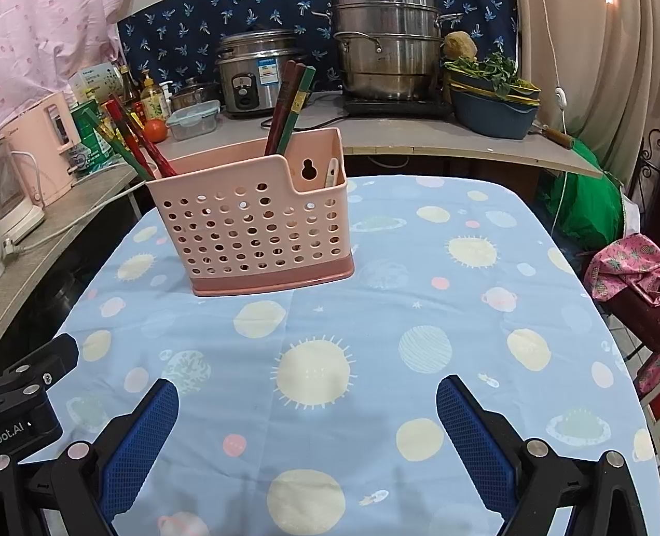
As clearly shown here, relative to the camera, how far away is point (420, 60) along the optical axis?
640mm

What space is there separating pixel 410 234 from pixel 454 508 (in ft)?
1.021

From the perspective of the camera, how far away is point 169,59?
0.928 metres

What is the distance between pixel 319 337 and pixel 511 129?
0.673 metres

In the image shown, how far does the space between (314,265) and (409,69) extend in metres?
0.612

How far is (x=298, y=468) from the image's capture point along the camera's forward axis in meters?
0.196

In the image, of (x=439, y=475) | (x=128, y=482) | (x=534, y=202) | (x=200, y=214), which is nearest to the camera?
(x=128, y=482)

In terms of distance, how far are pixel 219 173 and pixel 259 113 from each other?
2.195ft

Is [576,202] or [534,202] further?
[534,202]

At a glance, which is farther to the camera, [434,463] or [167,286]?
[167,286]

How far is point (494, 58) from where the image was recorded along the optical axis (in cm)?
52.0

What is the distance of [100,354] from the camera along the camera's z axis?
0.930ft

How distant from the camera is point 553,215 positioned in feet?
2.493

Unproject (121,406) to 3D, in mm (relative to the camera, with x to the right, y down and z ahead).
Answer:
(-196, 128, 236)

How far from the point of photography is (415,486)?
177 mm

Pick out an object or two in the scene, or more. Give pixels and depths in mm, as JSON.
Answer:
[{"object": "rice cooker", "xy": [255, 74], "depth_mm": 731}, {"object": "steel steamer pot", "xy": [389, 43], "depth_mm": 601}]

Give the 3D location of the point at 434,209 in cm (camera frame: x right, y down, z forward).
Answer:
(14.9, -8.5, 44.1)

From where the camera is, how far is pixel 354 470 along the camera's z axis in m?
0.192
